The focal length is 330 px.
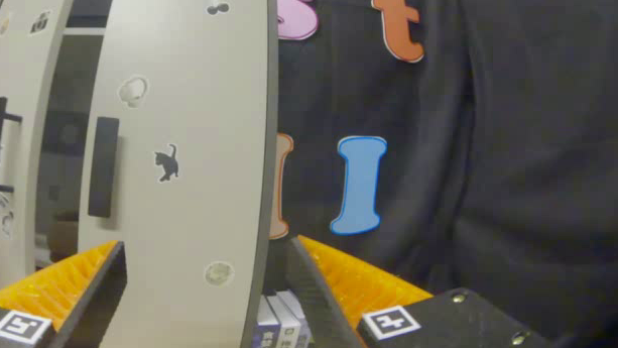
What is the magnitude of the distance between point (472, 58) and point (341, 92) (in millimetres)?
570

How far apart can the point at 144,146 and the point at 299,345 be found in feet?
1.545

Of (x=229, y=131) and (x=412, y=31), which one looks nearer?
(x=229, y=131)

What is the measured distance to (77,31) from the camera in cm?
38.5

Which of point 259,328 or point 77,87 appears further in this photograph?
point 77,87

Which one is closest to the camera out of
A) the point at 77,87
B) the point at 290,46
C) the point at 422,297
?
the point at 422,297

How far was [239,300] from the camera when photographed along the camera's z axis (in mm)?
456

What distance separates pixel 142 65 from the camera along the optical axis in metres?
0.398

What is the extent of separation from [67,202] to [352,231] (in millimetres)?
766

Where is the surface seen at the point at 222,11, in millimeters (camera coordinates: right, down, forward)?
(-125, -291, 436)

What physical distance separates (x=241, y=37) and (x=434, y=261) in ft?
3.328

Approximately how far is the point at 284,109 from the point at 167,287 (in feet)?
1.915

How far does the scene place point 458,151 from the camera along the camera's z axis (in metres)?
1.012

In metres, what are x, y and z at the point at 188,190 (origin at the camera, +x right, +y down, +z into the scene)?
(-0.166, 0.029, 0.428)

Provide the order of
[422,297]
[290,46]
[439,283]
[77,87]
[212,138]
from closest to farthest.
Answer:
[422,297]
[212,138]
[77,87]
[290,46]
[439,283]

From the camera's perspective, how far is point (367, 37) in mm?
918

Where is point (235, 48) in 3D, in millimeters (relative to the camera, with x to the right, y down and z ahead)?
(-105, -214, 444)

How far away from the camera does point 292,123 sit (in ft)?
2.772

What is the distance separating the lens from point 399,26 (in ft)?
3.145

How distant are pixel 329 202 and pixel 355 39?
1.783ft

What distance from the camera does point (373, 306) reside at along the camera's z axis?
4.09 inches

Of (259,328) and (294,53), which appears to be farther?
(294,53)

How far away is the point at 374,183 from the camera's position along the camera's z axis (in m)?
0.943
